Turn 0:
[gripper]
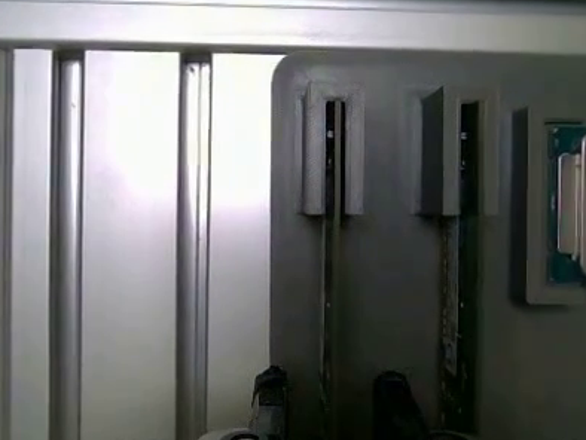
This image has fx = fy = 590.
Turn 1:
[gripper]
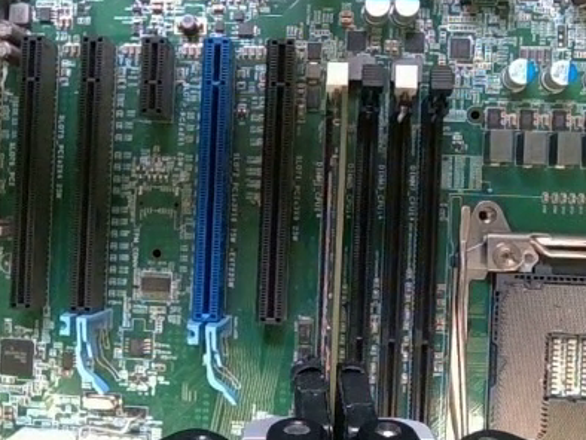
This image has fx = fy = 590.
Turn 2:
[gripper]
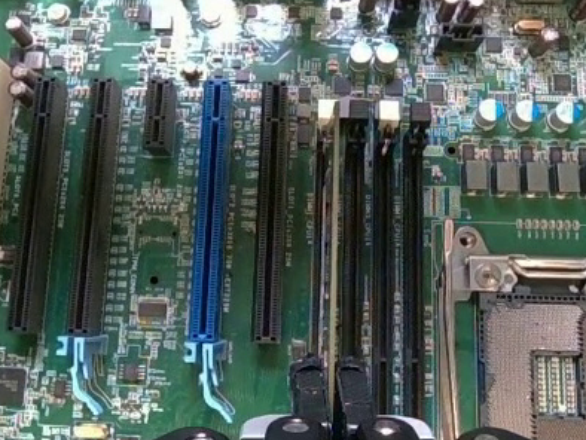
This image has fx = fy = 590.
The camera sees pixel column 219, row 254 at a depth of 19.5 centimetres.
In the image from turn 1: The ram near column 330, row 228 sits 19.0 centimetres from the camera.
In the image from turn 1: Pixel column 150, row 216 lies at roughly 19.6 centimetres from the camera.
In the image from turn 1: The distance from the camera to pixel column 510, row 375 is 18.6 centimetres.
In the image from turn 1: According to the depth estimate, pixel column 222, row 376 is 19.4 centimetres from the camera.
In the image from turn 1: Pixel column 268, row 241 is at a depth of 18.5 centimetres.
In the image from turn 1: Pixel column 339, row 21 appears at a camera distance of 19.3 centimetres.
